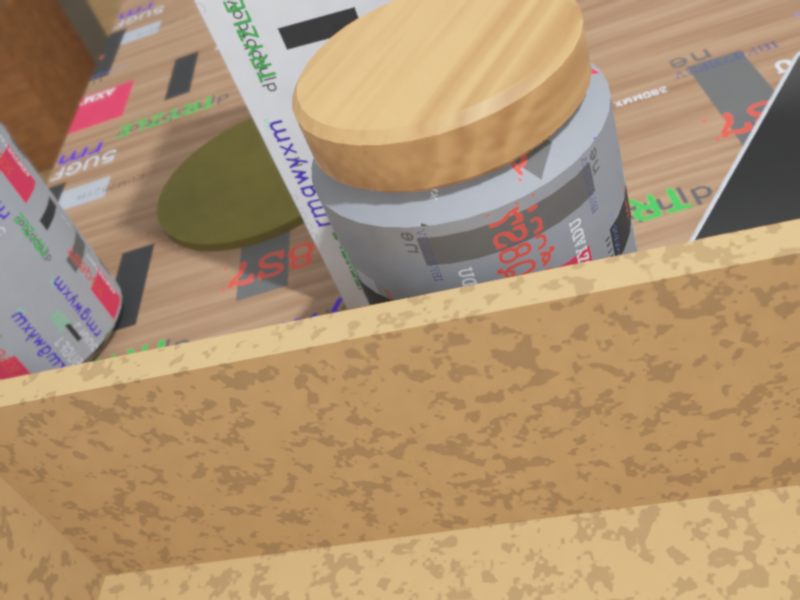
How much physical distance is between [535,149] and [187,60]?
38.4cm

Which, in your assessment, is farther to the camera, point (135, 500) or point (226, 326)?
point (226, 326)

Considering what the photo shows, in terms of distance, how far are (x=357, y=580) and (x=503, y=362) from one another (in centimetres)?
7.8

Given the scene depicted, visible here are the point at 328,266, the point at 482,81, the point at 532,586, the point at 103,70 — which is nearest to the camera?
the point at 482,81

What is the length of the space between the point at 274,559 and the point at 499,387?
89mm

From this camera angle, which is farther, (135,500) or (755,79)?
(755,79)

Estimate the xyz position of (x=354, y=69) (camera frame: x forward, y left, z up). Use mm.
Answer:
(182, 10, 49)

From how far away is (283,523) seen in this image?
0.218 m

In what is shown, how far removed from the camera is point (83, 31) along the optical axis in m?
2.836

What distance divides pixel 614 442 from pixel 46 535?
14.5 cm

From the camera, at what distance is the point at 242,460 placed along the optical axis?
200 mm

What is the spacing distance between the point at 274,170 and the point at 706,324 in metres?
0.244

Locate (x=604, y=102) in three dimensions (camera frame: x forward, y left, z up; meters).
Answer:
(0.178, -0.042, 0.041)

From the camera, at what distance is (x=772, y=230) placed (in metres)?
0.156

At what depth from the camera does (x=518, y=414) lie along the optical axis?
0.604 ft

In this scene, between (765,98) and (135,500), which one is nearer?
(135,500)

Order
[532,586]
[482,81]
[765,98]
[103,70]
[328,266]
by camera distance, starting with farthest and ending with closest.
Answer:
[103,70] > [765,98] > [328,266] > [532,586] > [482,81]

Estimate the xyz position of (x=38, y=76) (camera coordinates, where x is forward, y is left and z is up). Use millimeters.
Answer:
(2480, 1043, 645)

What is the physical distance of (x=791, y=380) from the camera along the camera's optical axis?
0.567 feet

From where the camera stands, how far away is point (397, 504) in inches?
8.26

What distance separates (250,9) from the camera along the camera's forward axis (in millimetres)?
222

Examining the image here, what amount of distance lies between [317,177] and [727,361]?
0.094m

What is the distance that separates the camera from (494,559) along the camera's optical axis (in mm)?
207
